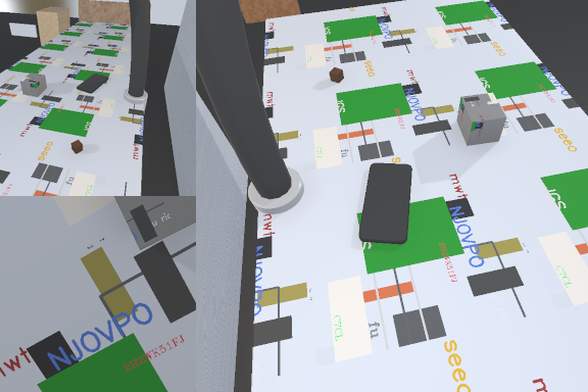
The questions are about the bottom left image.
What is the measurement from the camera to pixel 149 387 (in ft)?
1.793

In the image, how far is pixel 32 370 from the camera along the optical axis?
0.537 meters

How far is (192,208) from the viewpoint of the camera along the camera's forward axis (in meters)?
0.438

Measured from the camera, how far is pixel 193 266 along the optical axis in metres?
0.513
